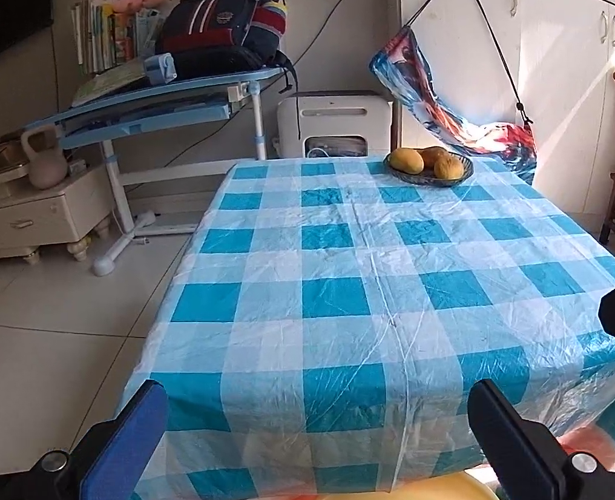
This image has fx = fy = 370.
Pixel [579, 269] — depth (cm)? Format: JSON
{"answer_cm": 31.7}
Which is nearest the camera out of the low cabinet at [9, 218] and pixel [373, 287]? Format: JSON
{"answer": "pixel [373, 287]"}
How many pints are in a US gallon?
There are 8 pints in a US gallon.
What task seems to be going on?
Unclear; the gripper is empty, facing the table.
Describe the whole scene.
A table with a blue and white checked plastic cover fills most of the view, with a dish of yellowish fruit at its far end. Behind it are a blue-topped desk with a backpack on it, a row of books, a white box-like appliance and pale cabinets with a colorful cloth hanging in front. Two dark gripper fingers show at the bottom of the picture.
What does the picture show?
It shows a room with a table under a blue and white checked cover, a dish of fruit on it, and a blue desk holding a backpack behind.
Camera distance of the table at [355, 304] (cm)? Format: JSON
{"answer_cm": 30.1}
Find the depth of the blue desk at [172, 110]. Report lengths in cm. Format: JSON
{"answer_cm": 89.9}
